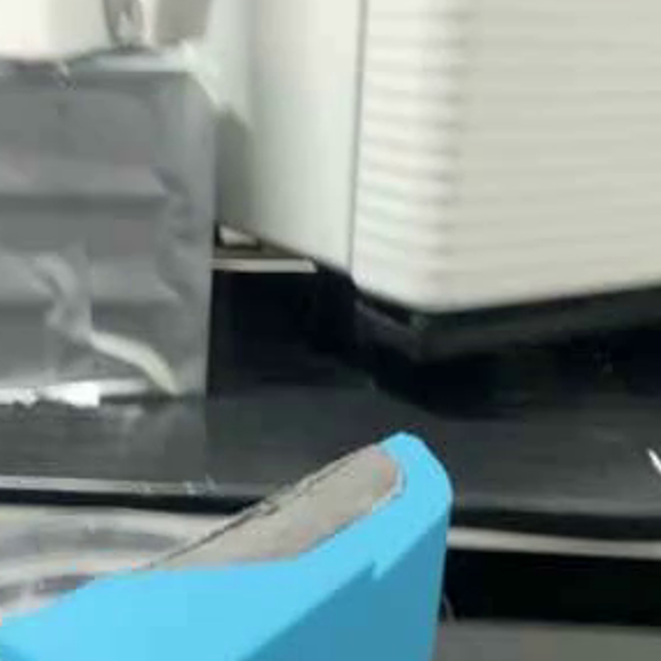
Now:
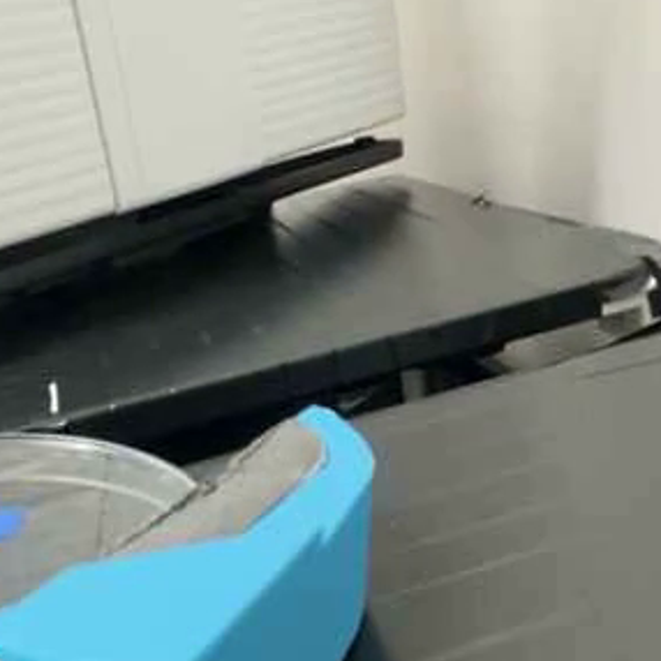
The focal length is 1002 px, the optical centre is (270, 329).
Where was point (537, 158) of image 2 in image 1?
out of view
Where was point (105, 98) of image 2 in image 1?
out of view
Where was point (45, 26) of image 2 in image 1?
out of view
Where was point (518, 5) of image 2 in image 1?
out of view
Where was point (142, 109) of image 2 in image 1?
out of view
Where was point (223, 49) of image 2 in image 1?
out of view
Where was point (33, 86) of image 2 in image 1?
out of view
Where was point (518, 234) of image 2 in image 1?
out of view
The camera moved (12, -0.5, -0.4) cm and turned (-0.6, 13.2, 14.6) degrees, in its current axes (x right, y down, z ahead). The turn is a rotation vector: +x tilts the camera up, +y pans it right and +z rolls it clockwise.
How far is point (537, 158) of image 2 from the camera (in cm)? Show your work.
Same point in image 1: out of view, so can't triangulate
Estimated depth ≈ 50.4 cm
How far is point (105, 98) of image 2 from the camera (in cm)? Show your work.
Same point in image 1: out of view, so can't triangulate
Estimated depth ≈ 37.7 cm
